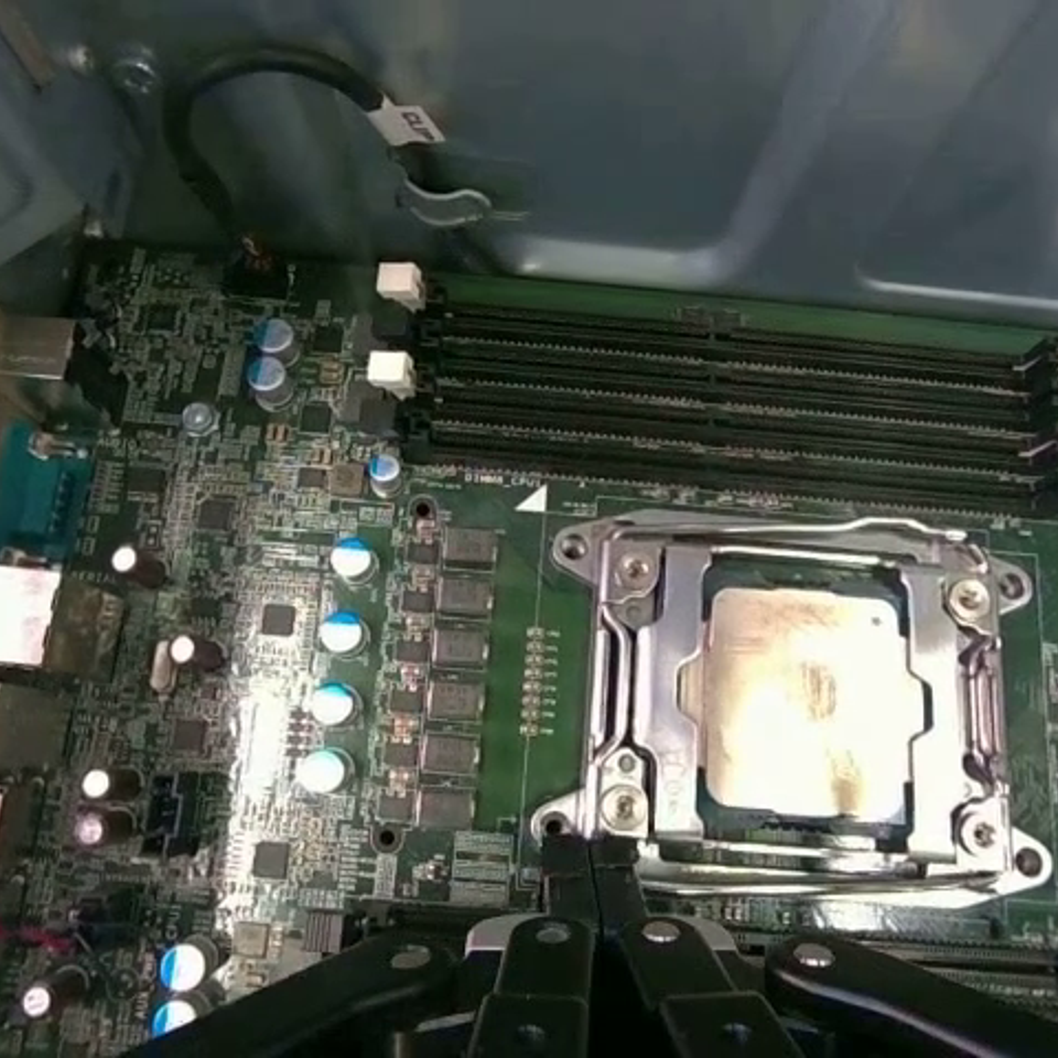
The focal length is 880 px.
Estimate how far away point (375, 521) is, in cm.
18.3
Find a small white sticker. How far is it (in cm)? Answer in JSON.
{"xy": [400, 126], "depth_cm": 15.9}
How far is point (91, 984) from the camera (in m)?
0.159
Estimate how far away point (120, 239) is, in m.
0.197
